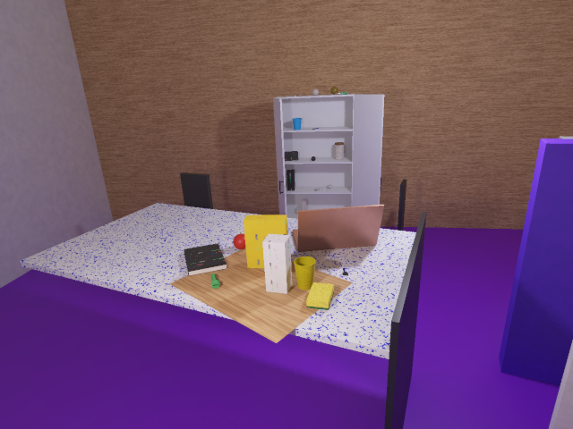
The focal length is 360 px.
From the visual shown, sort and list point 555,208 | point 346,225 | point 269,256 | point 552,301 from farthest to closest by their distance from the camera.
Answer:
point 552,301, point 555,208, point 346,225, point 269,256

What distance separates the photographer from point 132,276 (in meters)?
1.425

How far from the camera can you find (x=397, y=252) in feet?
4.984

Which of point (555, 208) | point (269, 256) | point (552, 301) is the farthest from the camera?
point (552, 301)

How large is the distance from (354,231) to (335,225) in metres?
0.094

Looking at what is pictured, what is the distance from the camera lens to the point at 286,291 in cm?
125.6

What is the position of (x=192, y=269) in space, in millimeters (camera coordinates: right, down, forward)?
(-364, 214, 1415)

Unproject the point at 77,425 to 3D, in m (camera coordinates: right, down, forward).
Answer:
(-1.022, 1.035, 1.779)

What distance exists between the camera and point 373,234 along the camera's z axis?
154.5cm

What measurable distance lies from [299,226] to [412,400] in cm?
111.9

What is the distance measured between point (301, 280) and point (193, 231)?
0.786 meters

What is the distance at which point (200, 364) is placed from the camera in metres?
2.137

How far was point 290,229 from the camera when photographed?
1812 millimetres

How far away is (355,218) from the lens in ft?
4.849

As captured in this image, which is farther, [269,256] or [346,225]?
[346,225]

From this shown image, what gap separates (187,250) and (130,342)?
117.2cm

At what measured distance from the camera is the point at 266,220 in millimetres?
1367

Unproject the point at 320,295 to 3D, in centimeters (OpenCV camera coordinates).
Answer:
(11.2, 26.4, 118.5)

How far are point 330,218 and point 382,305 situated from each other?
424mm

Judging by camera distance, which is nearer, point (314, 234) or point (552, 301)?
point (314, 234)

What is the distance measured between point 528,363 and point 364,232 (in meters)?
1.221

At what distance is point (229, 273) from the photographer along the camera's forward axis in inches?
55.75
